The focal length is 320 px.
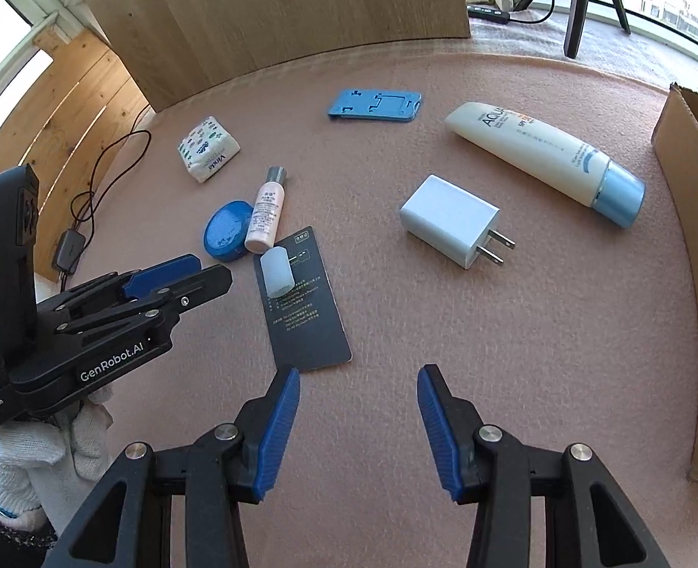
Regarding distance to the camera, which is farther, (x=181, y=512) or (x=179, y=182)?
(x=179, y=182)

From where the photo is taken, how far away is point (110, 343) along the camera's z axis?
102mm

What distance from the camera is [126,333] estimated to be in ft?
0.35

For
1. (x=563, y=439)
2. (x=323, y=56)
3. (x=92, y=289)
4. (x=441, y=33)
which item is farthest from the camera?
(x=323, y=56)

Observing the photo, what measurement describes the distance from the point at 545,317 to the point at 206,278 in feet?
0.63

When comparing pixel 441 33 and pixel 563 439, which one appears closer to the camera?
pixel 563 439

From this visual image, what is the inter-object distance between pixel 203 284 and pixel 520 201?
0.20 m

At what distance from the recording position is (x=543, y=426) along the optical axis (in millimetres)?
126

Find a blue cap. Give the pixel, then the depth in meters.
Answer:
(620, 194), 0.124 meters

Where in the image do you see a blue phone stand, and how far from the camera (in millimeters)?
(376, 105), 236 millimeters

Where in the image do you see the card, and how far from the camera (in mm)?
(304, 314), 194 mm

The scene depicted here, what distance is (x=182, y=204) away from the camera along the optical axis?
0.29 meters

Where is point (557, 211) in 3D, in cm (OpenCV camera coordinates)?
(12.9, -4.6, 16.1)

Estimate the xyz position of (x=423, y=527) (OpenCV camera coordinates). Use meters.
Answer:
(0.038, 0.128, 0.126)

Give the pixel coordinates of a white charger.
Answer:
(448, 224)

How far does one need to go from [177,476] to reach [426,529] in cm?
13.3

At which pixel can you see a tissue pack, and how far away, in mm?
(209, 148), 262 mm

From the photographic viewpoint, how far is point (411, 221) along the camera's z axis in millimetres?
172

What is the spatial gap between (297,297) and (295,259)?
0.03 meters

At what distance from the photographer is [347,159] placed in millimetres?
230

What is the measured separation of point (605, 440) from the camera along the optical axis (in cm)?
10.8

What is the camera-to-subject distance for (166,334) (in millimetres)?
125
